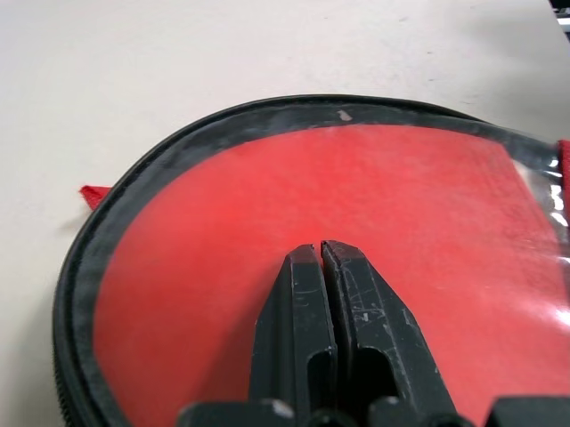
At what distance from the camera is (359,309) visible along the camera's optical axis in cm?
6.6

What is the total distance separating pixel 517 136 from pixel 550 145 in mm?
13

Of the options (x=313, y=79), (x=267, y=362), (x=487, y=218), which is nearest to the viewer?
(x=267, y=362)

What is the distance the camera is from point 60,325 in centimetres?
8.6

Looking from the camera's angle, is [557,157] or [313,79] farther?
[313,79]

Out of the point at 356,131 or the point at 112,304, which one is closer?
the point at 112,304

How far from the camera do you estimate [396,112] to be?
0.16 m

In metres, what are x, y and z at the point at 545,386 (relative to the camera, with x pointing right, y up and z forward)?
(0.066, -0.043, 0.088)

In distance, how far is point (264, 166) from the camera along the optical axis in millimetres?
131

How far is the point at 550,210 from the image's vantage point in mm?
126

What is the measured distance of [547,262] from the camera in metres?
0.11

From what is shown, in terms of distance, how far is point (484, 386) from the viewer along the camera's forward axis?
0.09 m

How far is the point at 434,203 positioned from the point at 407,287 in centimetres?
3.6

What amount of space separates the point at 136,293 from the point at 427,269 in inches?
3.38

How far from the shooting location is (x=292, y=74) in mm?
214

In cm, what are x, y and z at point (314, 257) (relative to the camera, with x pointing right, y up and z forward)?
(0.8, -1.1, 9.1)

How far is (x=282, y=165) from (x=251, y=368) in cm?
8.3

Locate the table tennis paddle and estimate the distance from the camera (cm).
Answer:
[312, 205], 12.1 cm
